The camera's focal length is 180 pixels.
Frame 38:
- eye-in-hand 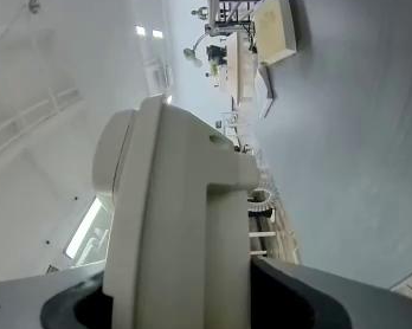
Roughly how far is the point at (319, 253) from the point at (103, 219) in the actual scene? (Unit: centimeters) 371cm
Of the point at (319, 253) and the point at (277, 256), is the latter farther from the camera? yes
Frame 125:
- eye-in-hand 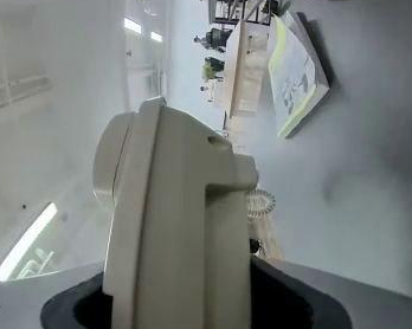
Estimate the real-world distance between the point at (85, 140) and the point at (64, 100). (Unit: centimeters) 76cm
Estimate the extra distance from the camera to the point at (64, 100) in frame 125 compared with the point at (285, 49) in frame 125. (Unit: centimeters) 191cm
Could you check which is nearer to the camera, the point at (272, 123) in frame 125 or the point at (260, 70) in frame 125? the point at (272, 123) in frame 125
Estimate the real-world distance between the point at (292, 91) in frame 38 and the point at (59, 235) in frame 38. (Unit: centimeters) 331cm
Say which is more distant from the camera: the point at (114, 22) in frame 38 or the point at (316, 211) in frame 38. the point at (114, 22) in frame 38
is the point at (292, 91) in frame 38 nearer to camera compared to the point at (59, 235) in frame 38 yes
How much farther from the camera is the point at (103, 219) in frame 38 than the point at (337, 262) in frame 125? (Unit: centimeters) 294cm
